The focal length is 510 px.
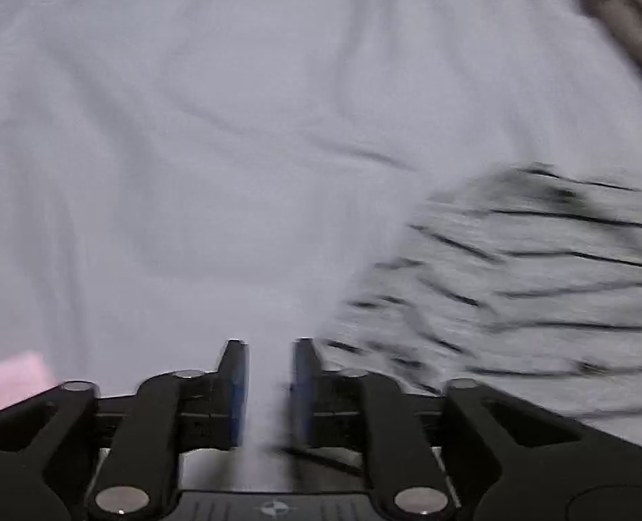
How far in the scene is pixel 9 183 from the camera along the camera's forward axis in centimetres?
24.1

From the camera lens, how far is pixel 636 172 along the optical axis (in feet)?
1.014

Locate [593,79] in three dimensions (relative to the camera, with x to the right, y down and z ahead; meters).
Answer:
(0.240, -0.151, 0.373)

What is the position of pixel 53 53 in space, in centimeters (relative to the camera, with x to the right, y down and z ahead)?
(-19.4, -15.0, 31.0)

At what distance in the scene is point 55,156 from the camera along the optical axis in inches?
10.10

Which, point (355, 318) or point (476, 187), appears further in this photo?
point (476, 187)

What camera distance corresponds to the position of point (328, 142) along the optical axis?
0.929 ft

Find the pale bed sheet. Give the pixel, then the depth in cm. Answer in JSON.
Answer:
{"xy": [168, 82], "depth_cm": 29.9}

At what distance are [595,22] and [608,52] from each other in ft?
0.205

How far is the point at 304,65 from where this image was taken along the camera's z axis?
0.322 m

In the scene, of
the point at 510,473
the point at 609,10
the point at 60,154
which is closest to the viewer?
the point at 510,473

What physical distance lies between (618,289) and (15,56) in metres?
0.430

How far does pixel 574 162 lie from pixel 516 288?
123mm

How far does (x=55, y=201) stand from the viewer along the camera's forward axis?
0.239 m

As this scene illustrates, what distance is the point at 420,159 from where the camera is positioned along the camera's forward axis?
0.284 metres

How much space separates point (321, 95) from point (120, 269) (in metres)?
0.165

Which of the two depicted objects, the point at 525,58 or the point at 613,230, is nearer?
the point at 613,230

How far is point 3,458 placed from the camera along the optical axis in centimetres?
6.1
